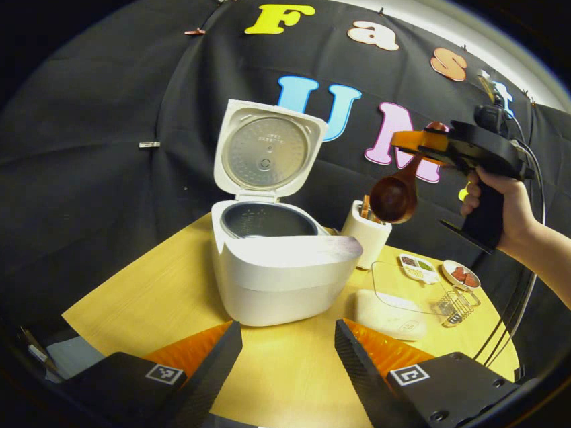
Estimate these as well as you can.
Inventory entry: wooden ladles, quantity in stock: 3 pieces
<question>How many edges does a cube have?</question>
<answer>A cube has 12 edges.</answer>
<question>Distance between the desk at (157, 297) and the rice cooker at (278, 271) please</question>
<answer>27.8cm</answer>
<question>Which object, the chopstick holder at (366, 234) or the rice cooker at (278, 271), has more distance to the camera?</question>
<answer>the chopstick holder</answer>
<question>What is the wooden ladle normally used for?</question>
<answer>Scooping and serving soup</answer>
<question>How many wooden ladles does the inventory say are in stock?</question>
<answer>The inventory lists 3 pieces in stock.</answer>
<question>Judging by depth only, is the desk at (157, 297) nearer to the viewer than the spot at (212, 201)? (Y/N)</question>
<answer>Y</answer>
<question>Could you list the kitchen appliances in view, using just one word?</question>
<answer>Cooker</answer>
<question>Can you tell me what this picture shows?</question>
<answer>A white rice cooker stands open on a yellow table with small dishes and utensils, while a hand-held gripper holds a wooden ladle in front of a black curtain with colourful letters.</answer>
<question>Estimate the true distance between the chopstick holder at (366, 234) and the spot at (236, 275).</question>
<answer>40.3cm</answer>
